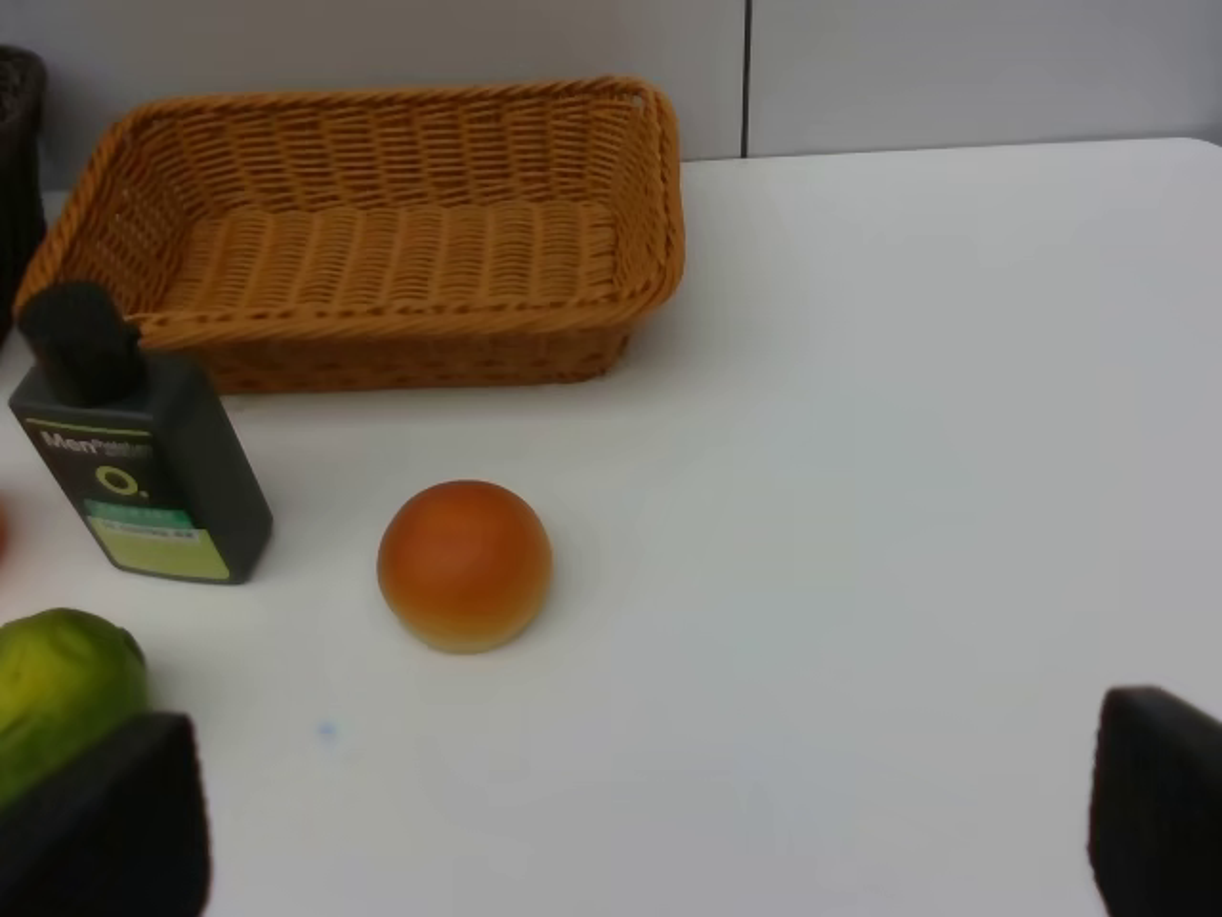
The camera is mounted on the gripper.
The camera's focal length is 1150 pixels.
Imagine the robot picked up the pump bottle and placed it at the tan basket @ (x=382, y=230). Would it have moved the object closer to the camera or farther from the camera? farther
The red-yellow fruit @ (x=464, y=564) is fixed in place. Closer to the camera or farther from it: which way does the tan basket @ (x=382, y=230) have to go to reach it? closer
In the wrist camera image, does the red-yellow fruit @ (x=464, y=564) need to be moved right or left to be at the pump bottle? left
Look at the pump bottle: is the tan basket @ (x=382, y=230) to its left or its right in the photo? right
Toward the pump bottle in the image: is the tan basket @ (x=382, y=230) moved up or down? down
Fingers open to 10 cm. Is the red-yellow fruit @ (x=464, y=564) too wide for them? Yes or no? no
